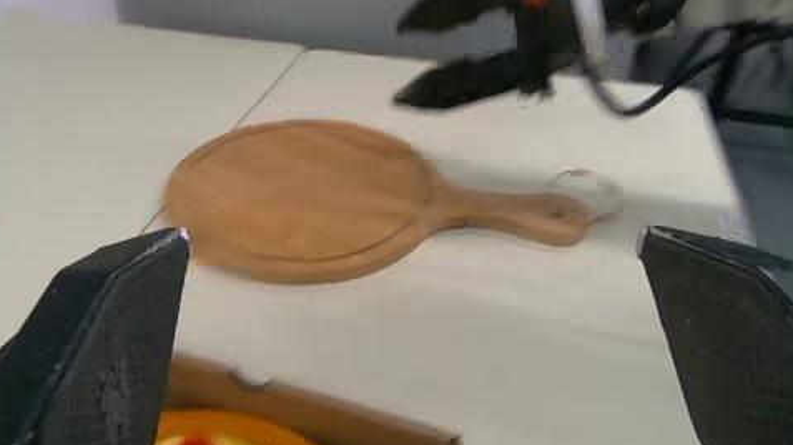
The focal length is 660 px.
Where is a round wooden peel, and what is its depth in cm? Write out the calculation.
Position in the image: (296, 201)
Opposite edges: (165, 200), (577, 200)
Apparent size = 577 - 165 = 412 px
Real size: about 28.1 cm
Depth = focal length * real size / apparent size = 660 * 28.1 / 412 = 45.0 cm
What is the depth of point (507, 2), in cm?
32.5
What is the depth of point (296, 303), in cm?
37.8
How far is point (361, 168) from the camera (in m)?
0.488
